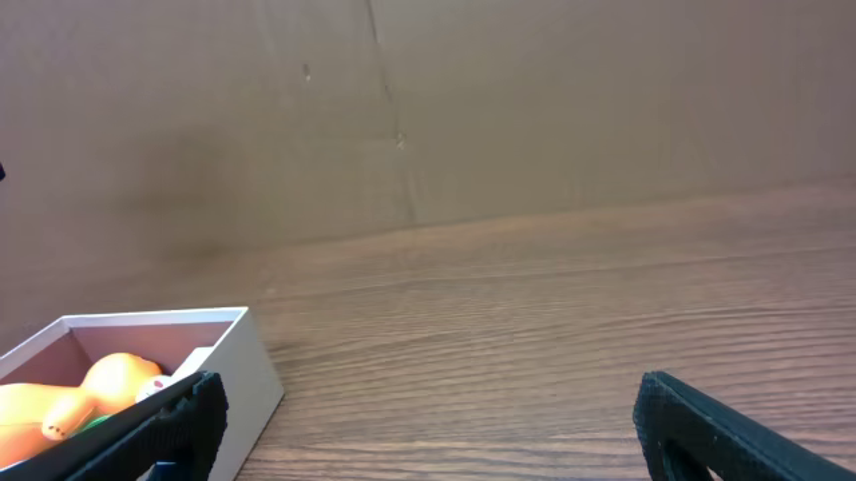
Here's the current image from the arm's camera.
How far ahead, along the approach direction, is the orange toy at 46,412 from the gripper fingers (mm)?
Approximately 160 mm
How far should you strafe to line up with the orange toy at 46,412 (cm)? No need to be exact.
Left by 28 cm
